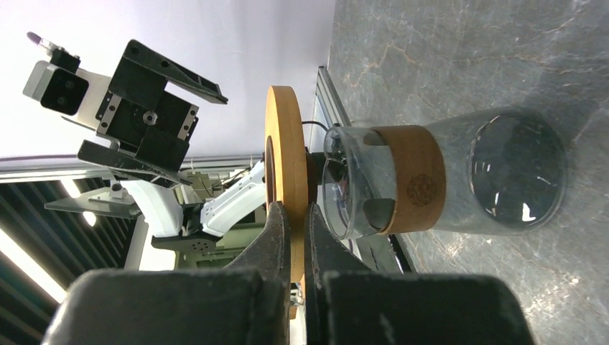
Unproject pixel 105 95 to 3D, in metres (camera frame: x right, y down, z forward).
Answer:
(-0.215, -0.085, 0.335)

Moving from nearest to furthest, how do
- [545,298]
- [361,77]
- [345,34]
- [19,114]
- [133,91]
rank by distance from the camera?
[545,298], [133,91], [361,77], [345,34], [19,114]

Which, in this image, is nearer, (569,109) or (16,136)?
(569,109)

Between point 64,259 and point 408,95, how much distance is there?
3819mm

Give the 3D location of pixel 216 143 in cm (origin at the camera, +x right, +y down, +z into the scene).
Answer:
(-25.0, -8.6, 89.1)

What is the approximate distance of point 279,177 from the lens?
0.488 ft

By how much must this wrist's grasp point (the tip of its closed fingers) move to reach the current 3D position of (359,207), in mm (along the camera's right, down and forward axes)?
(33, 1, 24)

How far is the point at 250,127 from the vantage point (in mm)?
872

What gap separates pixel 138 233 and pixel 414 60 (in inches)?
181.11

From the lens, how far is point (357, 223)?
179 millimetres

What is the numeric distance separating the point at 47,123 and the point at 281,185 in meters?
0.884

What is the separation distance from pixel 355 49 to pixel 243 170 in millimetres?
537

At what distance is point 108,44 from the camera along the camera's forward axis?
0.653 m

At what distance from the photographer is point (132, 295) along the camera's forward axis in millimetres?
32

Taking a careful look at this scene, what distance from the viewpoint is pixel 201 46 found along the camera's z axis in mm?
689

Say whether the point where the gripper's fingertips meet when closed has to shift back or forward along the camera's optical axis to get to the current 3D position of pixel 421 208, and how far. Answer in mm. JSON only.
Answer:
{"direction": "forward", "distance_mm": 25}

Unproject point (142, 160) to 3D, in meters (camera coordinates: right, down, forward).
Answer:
(-0.175, -0.014, 0.335)

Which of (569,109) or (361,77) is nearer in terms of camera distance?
(569,109)

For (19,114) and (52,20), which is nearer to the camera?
(52,20)

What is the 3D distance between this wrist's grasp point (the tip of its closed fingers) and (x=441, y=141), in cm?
9.6

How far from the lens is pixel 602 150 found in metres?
0.161

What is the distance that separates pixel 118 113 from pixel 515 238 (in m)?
0.394

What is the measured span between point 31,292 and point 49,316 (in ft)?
1.067

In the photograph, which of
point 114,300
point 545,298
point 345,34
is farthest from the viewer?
point 345,34

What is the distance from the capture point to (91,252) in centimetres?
348.4

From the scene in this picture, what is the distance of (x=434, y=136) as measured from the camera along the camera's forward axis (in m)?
0.184

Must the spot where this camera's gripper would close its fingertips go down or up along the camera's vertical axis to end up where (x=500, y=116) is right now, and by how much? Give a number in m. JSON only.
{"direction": "up", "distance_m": 0.056}
